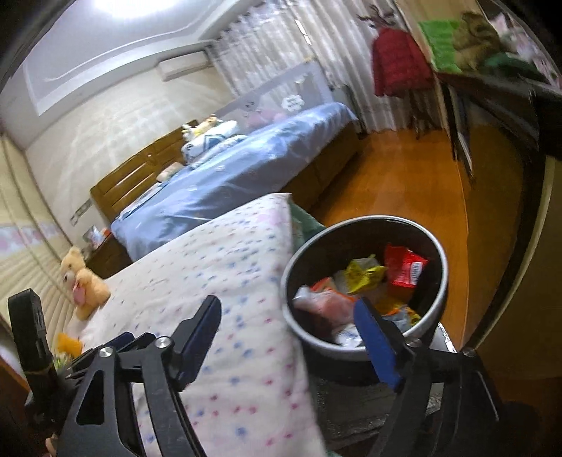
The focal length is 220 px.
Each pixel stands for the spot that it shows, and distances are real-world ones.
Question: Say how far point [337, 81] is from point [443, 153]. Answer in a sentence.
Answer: The distance is about 1.41 m.

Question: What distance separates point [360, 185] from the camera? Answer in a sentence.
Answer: I'd say 1.28 m.

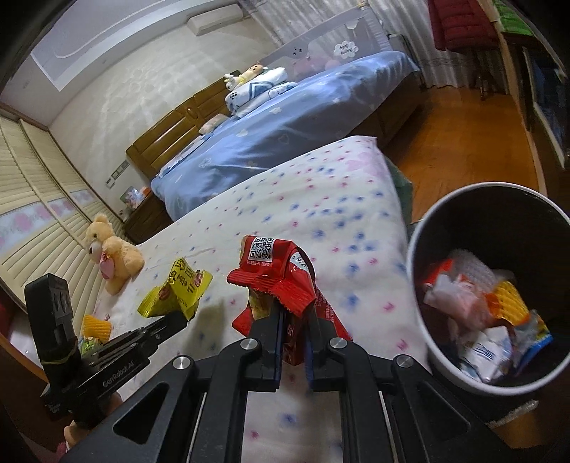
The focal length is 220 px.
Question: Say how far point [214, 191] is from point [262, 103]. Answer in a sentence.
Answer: The distance is about 1.30 m.

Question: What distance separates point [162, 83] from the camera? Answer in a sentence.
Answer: I'd say 1.67 m.

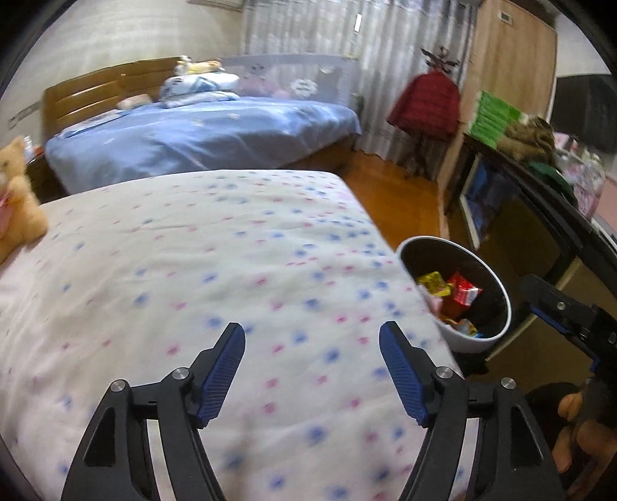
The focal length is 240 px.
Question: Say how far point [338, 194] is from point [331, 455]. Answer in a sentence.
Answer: The distance is about 0.33 m.

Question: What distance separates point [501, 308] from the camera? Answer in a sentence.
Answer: I'd say 0.26 m.

